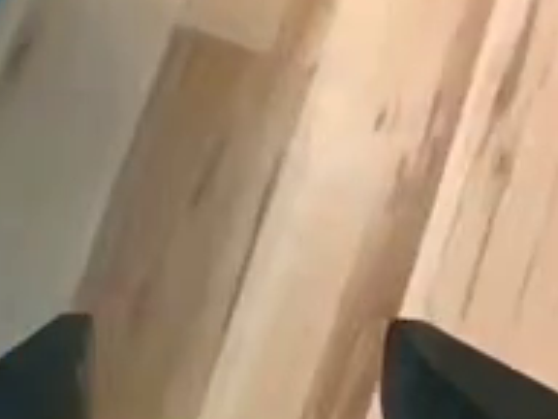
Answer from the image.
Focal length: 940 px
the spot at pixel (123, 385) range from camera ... 10.2 inches.
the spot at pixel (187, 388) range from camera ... 10.3 inches.
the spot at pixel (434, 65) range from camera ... 11.2 inches.
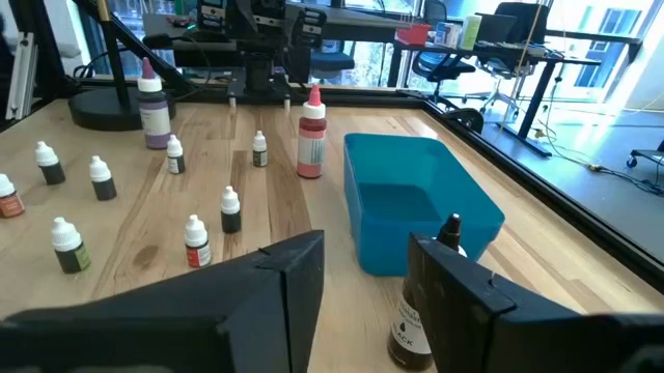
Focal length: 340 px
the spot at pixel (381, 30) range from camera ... 42.2 inches.
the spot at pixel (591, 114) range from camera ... 147.9 inches.
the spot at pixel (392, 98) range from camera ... 30.0 inches.
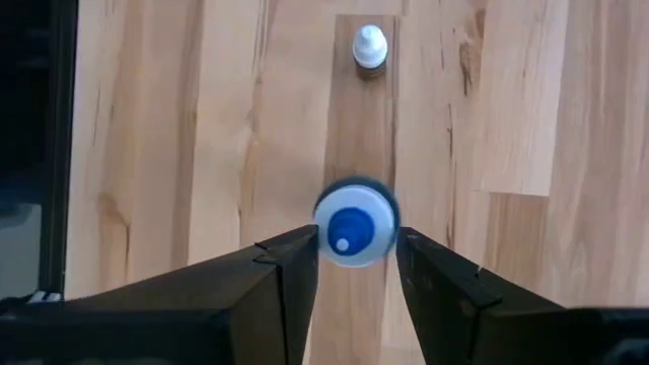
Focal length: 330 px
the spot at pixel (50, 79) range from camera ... 9.3 inches.
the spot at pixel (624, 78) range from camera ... 7.1 inches.
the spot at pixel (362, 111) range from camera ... 7.9 inches.
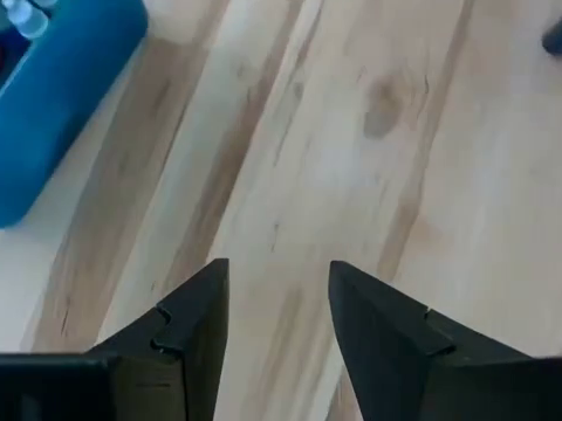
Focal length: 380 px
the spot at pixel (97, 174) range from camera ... 8.7 inches.
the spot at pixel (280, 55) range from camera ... 8.9 inches.
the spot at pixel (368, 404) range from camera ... 3.3 inches.
